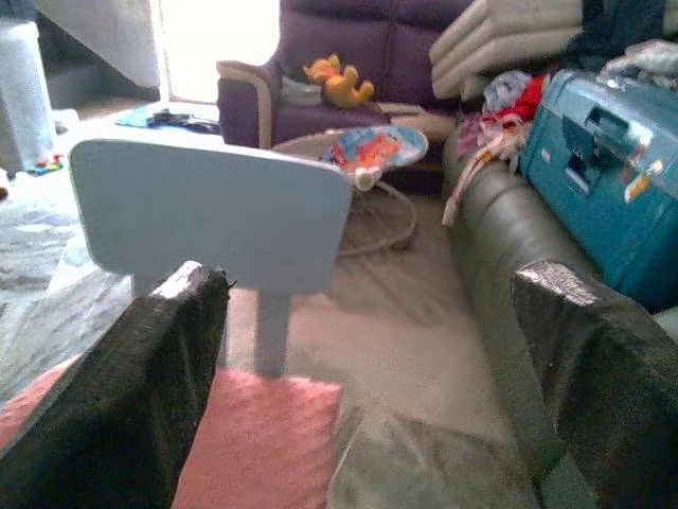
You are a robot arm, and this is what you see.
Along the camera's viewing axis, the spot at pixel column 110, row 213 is 55.1 centimetres out.
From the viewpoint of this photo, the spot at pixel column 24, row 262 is 130.2 centimetres away.
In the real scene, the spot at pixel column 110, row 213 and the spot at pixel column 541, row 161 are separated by 88.9 centimetres, point to point.
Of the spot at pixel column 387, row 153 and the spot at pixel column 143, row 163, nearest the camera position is the spot at pixel column 143, row 163.
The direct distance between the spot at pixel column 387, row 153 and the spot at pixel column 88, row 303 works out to 104.4 centimetres.
